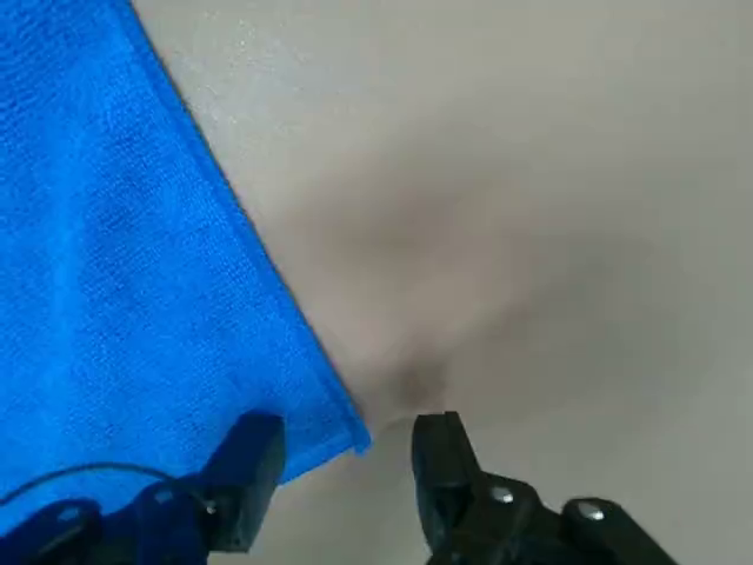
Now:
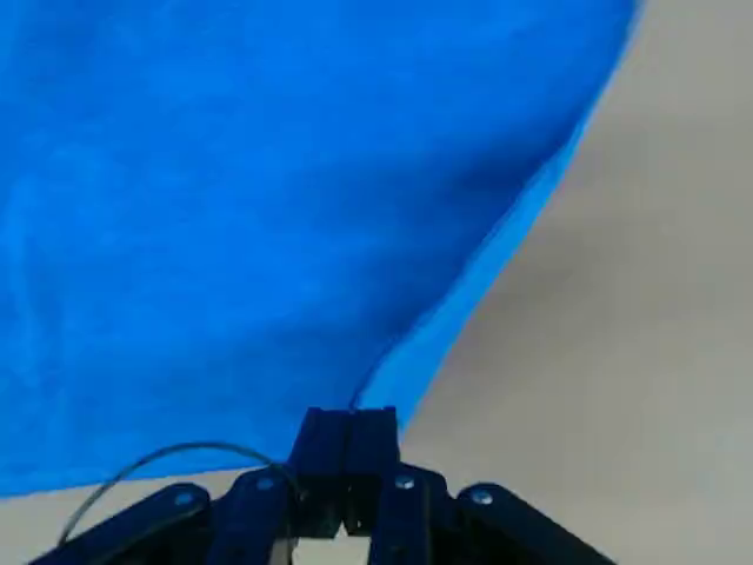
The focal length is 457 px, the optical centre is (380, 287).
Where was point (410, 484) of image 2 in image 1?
on the gripper
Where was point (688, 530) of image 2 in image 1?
out of view
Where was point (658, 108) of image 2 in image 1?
out of view
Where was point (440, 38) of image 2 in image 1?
out of view
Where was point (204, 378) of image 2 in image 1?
out of view
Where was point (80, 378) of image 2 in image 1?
out of view
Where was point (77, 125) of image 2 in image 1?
out of view
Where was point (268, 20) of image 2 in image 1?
out of view
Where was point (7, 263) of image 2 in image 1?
out of view
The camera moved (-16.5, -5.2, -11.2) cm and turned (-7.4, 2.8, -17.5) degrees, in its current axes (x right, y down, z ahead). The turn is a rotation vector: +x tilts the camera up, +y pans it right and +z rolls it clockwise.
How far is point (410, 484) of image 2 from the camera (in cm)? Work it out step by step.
Same point in image 1: it moves with the camera, so can't triangulate
Estimated depth ≈ 10.2 cm
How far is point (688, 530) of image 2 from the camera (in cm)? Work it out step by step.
Same point in image 1: out of view, so can't triangulate
Estimated depth ≈ 32.9 cm
